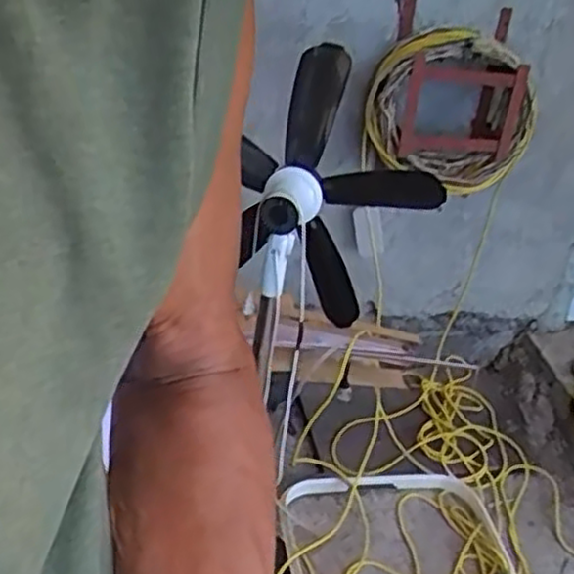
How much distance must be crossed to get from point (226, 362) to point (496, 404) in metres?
1.612

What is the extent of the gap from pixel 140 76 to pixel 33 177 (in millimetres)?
42

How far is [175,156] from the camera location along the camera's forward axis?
0.751 feet

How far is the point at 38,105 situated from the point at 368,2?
139.1 cm

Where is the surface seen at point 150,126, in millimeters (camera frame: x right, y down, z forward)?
(-40, -47, 223)

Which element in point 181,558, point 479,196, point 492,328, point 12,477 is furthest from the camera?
point 492,328

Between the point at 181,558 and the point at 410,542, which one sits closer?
the point at 181,558

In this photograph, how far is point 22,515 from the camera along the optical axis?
0.234 metres

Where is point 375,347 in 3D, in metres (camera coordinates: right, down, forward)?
(0.174, 0.118, 1.469)

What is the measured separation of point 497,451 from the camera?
5.593 ft

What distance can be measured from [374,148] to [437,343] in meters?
0.565

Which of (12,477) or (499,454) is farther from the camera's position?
(499,454)

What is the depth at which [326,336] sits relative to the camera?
1371 millimetres

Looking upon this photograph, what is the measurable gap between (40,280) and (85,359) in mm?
37

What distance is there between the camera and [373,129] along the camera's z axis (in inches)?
57.41

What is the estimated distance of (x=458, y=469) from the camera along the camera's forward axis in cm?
167.2

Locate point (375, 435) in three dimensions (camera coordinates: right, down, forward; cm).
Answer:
(20.0, 33.7, 170.4)

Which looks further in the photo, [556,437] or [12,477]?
[556,437]

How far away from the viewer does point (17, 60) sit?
0.621 ft

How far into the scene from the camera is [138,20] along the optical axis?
0.212m

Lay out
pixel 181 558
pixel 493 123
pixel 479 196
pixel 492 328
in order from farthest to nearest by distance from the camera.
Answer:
pixel 492 328, pixel 479 196, pixel 493 123, pixel 181 558

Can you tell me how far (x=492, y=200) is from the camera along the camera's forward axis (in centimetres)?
164.0

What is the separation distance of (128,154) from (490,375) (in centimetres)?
177.6
